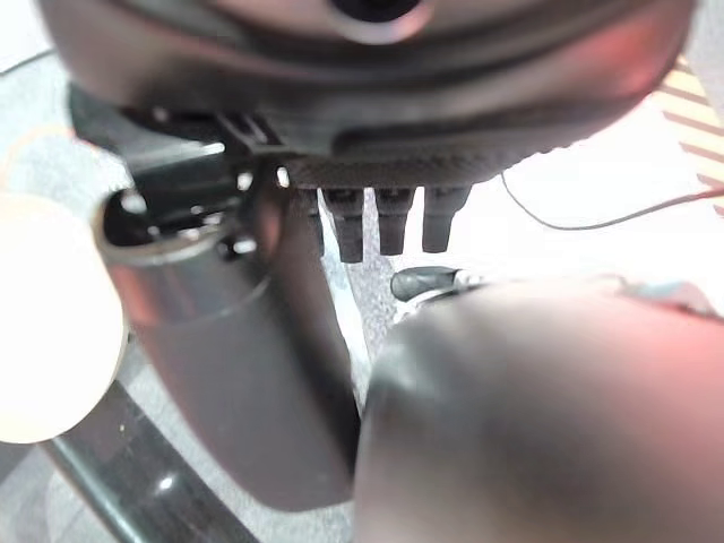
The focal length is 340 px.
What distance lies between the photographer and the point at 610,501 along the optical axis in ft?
0.24

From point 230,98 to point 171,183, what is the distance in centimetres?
1.6

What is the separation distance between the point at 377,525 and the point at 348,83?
8.2 centimetres

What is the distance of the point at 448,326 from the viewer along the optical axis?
0.10 metres

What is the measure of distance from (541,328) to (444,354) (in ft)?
0.16

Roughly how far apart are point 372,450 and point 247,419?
0.101 feet

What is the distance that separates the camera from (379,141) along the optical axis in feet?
0.18

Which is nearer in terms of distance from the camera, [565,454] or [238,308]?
[238,308]

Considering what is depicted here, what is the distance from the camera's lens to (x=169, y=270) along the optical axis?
0.167 ft

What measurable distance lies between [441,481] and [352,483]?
0.03m

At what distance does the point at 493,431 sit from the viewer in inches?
3.83

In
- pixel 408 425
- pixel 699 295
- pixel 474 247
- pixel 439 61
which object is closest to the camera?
pixel 439 61

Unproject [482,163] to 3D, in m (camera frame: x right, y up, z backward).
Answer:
(0.024, 0.022, -0.066)

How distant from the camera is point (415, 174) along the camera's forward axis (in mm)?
71

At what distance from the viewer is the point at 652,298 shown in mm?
131

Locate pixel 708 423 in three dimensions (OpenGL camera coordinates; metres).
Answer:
(0.082, -0.034, -0.077)

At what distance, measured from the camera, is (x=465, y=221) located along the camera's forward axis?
22.84 inches

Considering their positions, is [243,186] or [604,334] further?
[604,334]

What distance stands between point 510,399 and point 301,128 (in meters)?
0.10

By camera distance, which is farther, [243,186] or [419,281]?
[419,281]

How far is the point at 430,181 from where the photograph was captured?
75 millimetres

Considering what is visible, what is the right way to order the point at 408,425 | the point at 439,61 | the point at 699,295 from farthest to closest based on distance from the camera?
1. the point at 699,295
2. the point at 408,425
3. the point at 439,61

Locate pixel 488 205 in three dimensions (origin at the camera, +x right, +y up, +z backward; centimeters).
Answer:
(22.2, 12.6, -57.8)
